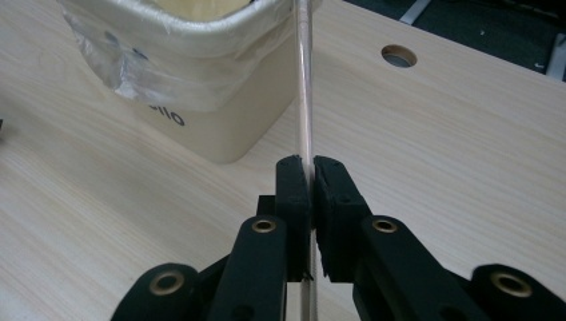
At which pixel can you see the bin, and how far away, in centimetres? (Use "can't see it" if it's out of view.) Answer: column 200, row 86, 18 cm
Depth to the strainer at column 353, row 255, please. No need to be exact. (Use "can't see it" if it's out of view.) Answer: can't see it
